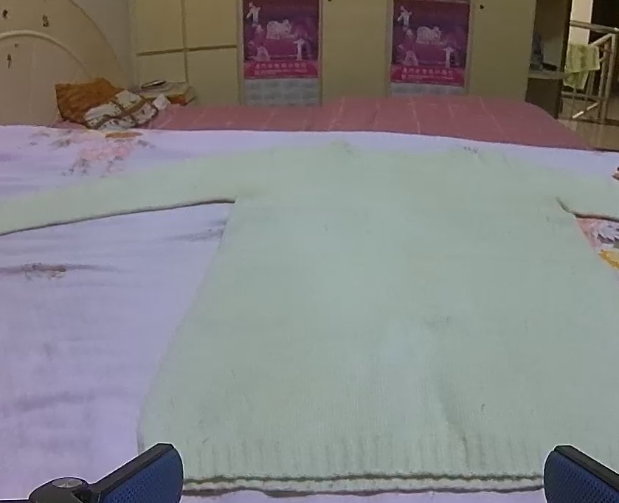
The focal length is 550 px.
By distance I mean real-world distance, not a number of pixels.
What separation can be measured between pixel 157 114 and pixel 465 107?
1.277m

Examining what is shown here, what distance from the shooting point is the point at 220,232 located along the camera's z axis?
543mm

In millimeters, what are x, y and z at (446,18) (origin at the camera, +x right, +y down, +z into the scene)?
(677, -1231, 2621)

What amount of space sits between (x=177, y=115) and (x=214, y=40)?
26.23 inches

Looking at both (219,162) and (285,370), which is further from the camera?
(219,162)

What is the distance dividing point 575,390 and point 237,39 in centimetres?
272.9

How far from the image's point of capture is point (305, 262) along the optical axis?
0.481 meters

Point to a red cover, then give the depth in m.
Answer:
(366, 110), 2.045 m

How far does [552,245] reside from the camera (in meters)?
0.507

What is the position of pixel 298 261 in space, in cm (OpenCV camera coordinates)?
(-1.0, 0.9, 48.5)

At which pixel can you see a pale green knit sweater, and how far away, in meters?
(417,317), 0.404 meters

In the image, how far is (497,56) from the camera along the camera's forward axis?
8.865 ft

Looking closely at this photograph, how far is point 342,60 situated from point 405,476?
2.724m

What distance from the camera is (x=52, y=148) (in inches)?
29.61

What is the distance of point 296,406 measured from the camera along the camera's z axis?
12.83 inches

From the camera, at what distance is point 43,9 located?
5.664 ft

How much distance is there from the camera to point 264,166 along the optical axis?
687 mm

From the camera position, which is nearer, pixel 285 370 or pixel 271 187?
pixel 285 370

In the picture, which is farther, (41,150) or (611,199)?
(41,150)
